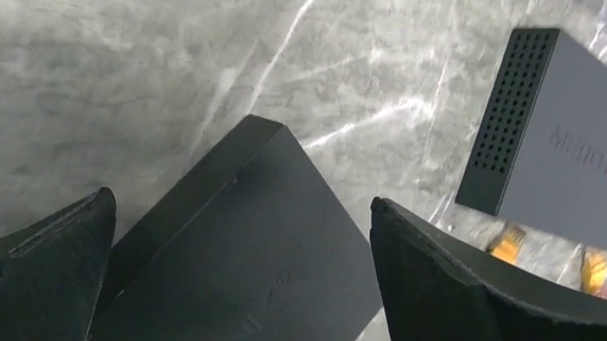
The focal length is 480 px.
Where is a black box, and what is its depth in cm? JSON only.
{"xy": [562, 154], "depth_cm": 25.7}
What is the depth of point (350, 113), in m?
0.21
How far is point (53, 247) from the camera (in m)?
0.10
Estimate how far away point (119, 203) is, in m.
0.16
